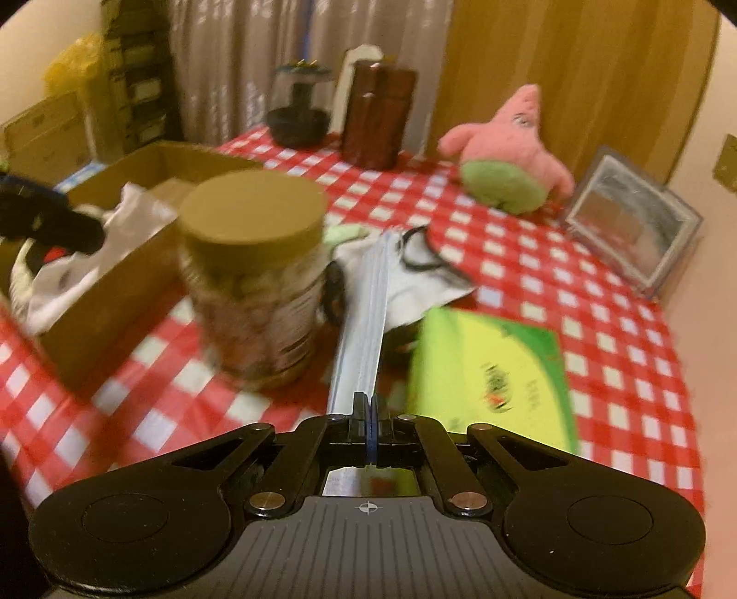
> I need the actual distance from point x=499, y=55 to point x=122, y=311, not the on-screen one. A rough figure will do.
0.71 m
> I need the actual distance from point x=415, y=44 to point x=505, y=395, not the on-screen one. A rough figure will do.
1.56 m
> I need the actual distance from point x=303, y=179 to point x=175, y=183, not the on-screen one. A rough figure will do.
0.37 m
> I want the one farther from the camera, point x=505, y=395 or point x=175, y=183.
point x=175, y=183
